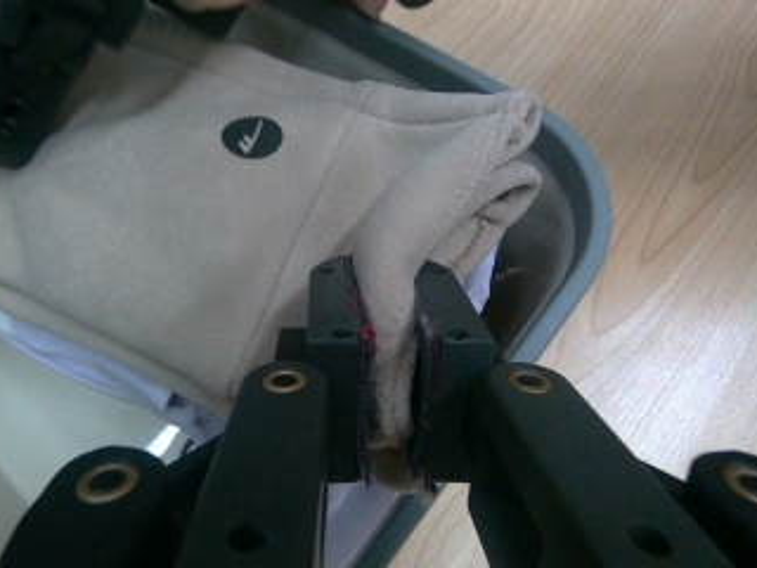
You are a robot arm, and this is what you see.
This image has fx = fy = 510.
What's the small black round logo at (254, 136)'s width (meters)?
0.016 meters.
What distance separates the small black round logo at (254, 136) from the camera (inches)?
5.2 inches.
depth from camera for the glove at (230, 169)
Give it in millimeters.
128 millimeters.
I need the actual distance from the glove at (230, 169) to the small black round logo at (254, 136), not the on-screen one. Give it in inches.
0.4 inches.
